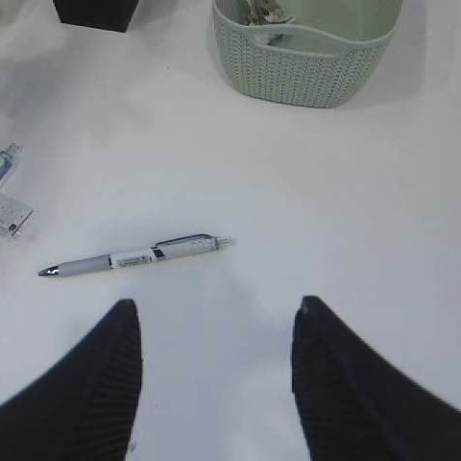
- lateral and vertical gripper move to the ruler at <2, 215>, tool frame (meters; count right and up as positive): [-0.17, -0.09]
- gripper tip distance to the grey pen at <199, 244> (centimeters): 25
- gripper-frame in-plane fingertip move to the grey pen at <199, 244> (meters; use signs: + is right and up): [-0.01, -0.10]
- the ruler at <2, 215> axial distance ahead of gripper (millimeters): 258
